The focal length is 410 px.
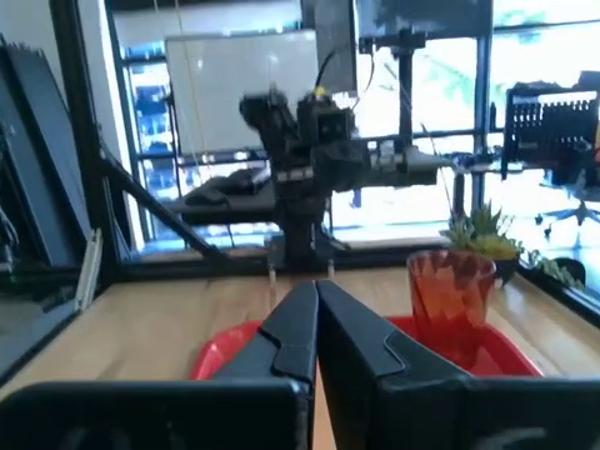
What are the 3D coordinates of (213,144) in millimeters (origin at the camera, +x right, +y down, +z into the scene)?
(-650, -599, 3005)

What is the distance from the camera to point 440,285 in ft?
1.50

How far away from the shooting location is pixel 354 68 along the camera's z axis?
35.52 inches

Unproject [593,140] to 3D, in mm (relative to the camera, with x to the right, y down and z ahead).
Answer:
(1620, -468, 2341)

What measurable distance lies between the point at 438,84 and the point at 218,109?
5.883 ft

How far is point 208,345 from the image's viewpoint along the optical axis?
19.29 inches

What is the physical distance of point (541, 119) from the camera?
2.27 meters

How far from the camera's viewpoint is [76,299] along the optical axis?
63.7cm

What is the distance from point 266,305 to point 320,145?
0.26m

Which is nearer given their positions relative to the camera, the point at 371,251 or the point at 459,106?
the point at 371,251

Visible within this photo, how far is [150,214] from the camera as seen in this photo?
796 millimetres

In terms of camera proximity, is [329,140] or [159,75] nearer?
[329,140]

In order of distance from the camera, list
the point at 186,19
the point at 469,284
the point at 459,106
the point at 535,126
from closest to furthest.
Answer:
the point at 469,284 < the point at 535,126 < the point at 186,19 < the point at 459,106

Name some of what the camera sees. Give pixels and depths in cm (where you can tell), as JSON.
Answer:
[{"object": "cup", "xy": [450, 294], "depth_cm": 45.5}, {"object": "tray", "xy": [229, 350]}]

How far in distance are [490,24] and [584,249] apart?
1886mm

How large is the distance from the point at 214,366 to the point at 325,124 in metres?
0.34

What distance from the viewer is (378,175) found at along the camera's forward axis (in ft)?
1.81

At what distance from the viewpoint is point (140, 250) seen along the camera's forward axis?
0.82 metres
